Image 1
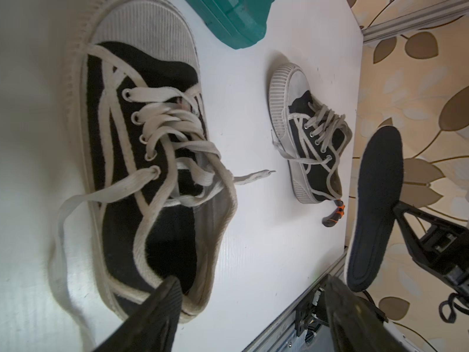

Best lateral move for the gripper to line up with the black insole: right.
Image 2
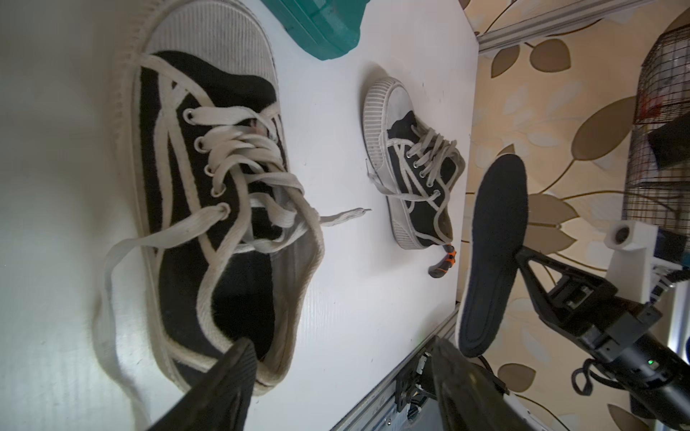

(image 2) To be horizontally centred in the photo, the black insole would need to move left.
